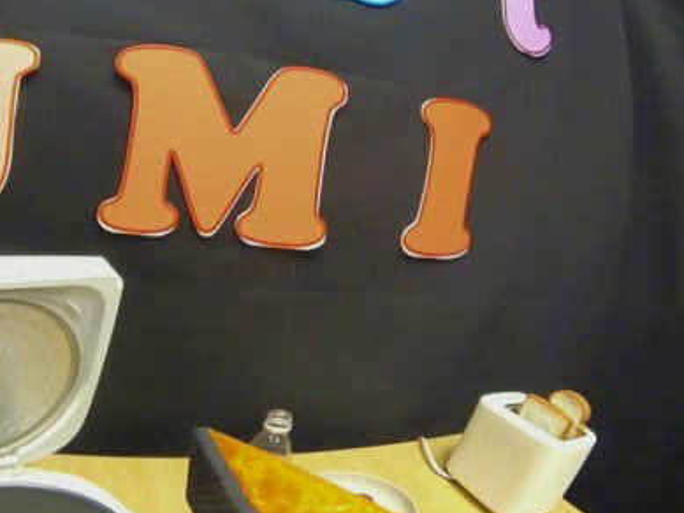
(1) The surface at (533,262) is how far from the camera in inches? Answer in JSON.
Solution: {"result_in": 45}
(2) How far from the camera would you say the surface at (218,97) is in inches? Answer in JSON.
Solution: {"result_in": 31}
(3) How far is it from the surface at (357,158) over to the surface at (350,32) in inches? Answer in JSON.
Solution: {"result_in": 9}
